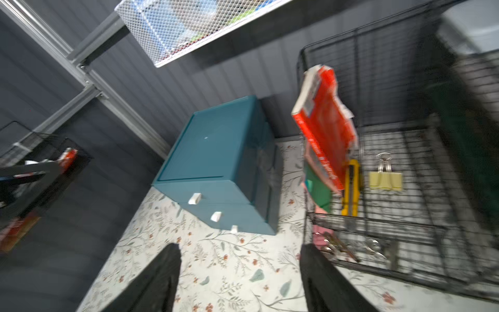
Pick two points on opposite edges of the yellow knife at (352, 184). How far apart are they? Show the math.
Physical span ≈ 13.3 cm
Opposite edges: (348, 216), (356, 159)
Span in the image = √((356 - 348)² + (216 - 159)²) = 58 px
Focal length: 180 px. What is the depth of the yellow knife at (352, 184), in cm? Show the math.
Depth = focal length · physical span / span in the image = 180 · 13.3 / 58 = 41.3 cm
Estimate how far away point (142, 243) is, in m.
0.585
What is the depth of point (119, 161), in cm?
70.9
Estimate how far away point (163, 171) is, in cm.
37.9
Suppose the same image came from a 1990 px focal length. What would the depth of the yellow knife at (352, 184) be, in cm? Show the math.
Depth = focal length · physical span / span in the image = 1990 · 13.3 / 58 = 456.3 cm
